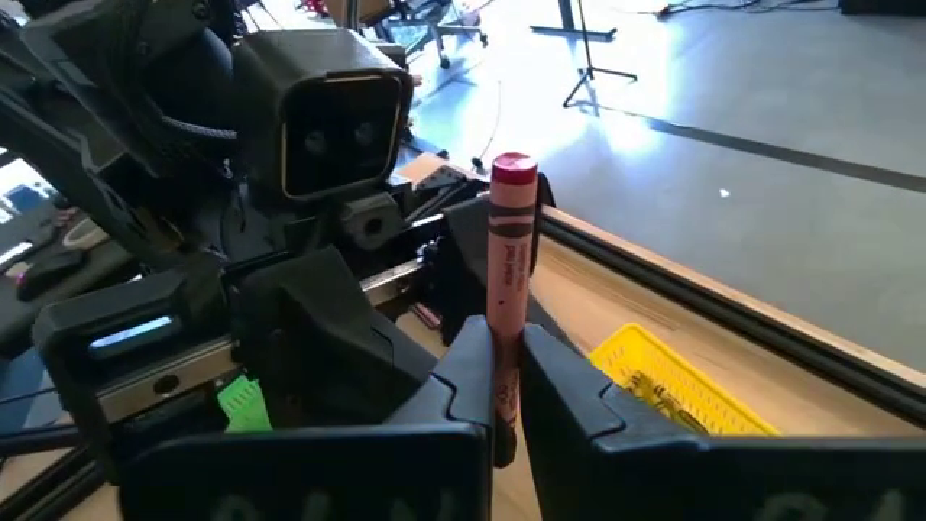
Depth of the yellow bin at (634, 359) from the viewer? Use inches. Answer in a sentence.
The distance between the lens and the yellow bin at (634, 359) is 16.3 in.
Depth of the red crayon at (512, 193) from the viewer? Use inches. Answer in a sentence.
The distance between the lens and the red crayon at (512, 193) is 3.4 in.
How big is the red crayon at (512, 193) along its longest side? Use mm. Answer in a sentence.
Tip to tip, the red crayon at (512, 193) measures about 55 mm.
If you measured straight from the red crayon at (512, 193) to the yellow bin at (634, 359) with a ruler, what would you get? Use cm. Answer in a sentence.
The distance from the red crayon at (512, 193) to the yellow bin at (634, 359) is 36.8 cm.
